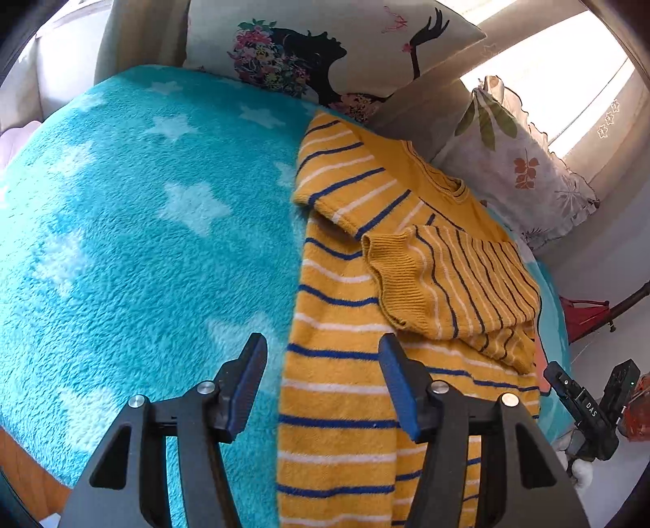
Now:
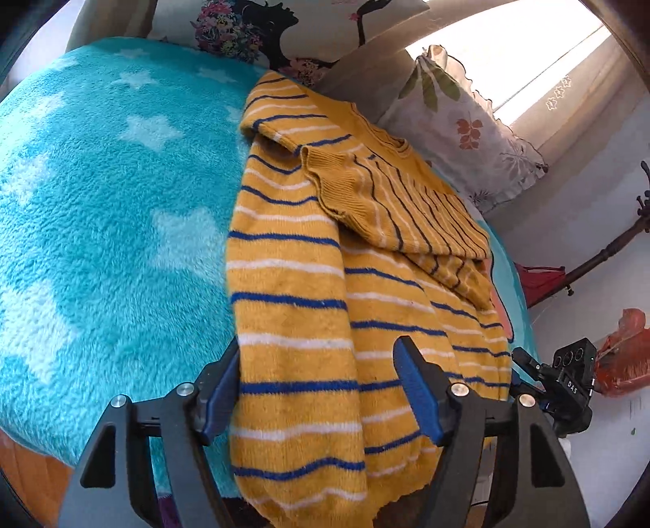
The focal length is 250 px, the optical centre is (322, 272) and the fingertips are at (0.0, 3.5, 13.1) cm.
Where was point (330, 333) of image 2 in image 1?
[378, 450]
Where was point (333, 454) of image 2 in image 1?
out of view
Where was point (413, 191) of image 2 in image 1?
[471, 253]
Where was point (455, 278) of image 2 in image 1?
[502, 350]
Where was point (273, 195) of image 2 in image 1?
[332, 292]
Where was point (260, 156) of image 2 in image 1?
[318, 239]
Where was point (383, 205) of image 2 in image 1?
[442, 287]
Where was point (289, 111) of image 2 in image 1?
[346, 174]
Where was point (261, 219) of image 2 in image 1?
[321, 328]
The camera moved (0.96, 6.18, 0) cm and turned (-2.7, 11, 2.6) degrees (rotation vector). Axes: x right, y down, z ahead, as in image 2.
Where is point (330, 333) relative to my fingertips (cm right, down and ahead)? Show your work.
Match in image 1: (378, 450)
Lens distortion: too large to triangulate
Depth by eye ≈ 11.9 cm
Right of the camera = (x − centre x) × depth / focal length = (330 − 322) × 11.9 / 250 = 0.4 cm
Down from the camera = (y − centre y) × depth / focal length = (333 − 272) × 11.9 / 250 = 2.9 cm
Offset = (right, down, depth) − fingertips = (0.4, 2.9, 11.9) − (0.0, 3.5, 13.1) = (0.4, -0.6, -1.2) cm
Would the fingertips close on that exact spot? yes
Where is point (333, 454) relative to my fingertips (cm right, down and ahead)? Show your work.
Match in image 1: out of view, so can't triangulate
Depth by eye ≈ 9.0 cm
Right of the camera ≈ 0.5 cm
Down from the camera ≈ 8.1 cm
Offset = (right, down, depth) − fingertips = (0.5, 8.1, 9.0) − (0.0, 3.5, 13.1) = (0.5, 4.6, -4.1) cm
Would the fingertips close on that exact spot? no
